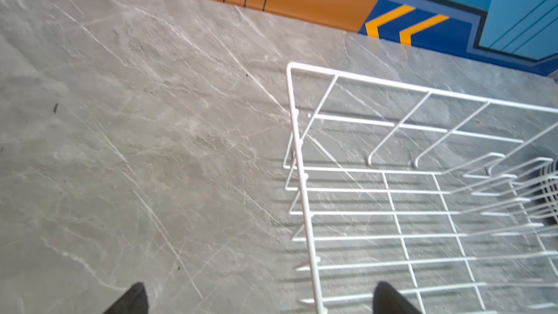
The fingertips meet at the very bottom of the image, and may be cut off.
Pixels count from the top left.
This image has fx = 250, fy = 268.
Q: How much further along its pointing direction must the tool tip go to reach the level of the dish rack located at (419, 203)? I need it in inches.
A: 8.2 in.
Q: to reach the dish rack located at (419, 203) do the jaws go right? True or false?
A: True.
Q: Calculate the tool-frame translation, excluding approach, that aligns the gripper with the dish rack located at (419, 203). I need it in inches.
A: 8.6 in right and 4.5 in down.
